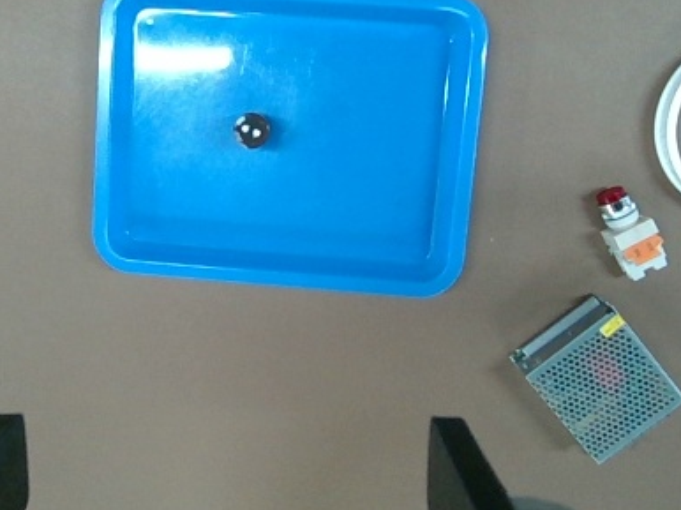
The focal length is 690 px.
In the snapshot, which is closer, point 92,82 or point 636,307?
point 92,82

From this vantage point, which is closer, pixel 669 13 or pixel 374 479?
pixel 669 13

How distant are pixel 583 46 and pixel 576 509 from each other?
17.47 inches

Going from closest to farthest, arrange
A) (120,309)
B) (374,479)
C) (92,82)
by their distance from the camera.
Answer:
1. (92,82)
2. (120,309)
3. (374,479)

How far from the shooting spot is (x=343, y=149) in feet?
2.049

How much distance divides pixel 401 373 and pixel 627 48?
361 millimetres

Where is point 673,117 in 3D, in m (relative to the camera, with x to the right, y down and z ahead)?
(0.287, -0.121, 0.615)

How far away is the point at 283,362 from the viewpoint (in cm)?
66.7

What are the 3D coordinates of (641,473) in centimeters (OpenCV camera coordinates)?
(28.8, 21.0, 71.1)

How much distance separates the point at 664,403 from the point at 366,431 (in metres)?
0.270

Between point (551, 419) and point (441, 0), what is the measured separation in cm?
40.6

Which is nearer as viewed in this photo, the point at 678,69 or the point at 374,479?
the point at 678,69

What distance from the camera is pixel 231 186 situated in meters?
0.626

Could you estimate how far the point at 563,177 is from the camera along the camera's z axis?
64.3 centimetres

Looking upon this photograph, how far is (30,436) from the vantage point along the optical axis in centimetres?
67.0

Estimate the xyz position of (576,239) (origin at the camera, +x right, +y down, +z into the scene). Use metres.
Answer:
(0.216, -0.016, 0.657)

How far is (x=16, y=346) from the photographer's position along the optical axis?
649mm

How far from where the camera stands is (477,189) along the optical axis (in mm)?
641

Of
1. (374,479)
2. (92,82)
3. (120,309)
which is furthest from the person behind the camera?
(374,479)

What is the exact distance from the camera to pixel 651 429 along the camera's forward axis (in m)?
0.701

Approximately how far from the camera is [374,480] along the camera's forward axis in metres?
0.698

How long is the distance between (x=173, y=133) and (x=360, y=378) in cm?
29.3

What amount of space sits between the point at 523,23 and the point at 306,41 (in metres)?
0.194
